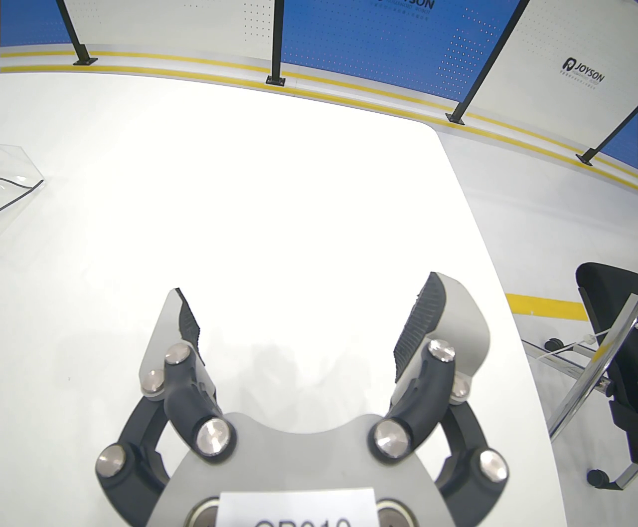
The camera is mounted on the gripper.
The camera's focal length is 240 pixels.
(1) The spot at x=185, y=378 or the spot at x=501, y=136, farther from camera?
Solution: spot at x=501, y=136
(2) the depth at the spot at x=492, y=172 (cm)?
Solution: 169.2
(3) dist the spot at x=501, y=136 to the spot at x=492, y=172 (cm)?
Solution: 53.8
